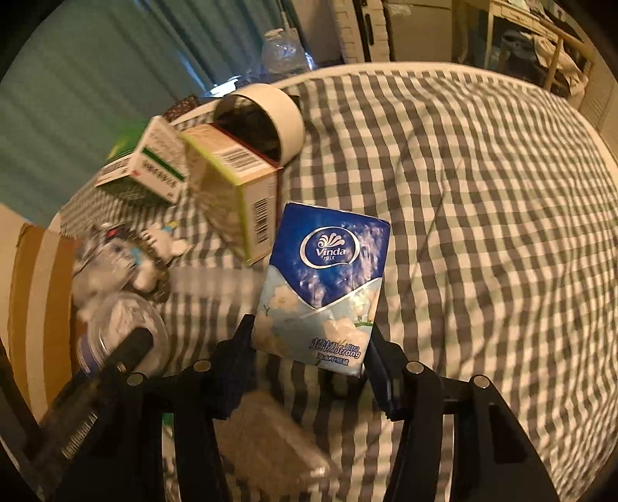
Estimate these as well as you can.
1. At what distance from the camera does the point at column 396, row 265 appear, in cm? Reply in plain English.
Close to 16.4 centimetres.
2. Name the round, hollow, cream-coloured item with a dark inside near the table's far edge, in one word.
Tape
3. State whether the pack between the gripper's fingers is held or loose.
Held by the gripper
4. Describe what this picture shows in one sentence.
A black robotic gripper holds a blue and white Vinda tissue pack above a round table with a checked tablecloth, with boxes, a roll of tape and other small items around it.
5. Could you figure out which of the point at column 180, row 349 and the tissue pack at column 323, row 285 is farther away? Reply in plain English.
The more distant is the point at column 180, row 349.
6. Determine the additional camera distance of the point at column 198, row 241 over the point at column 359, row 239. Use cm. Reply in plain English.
11.0 centimetres behind.
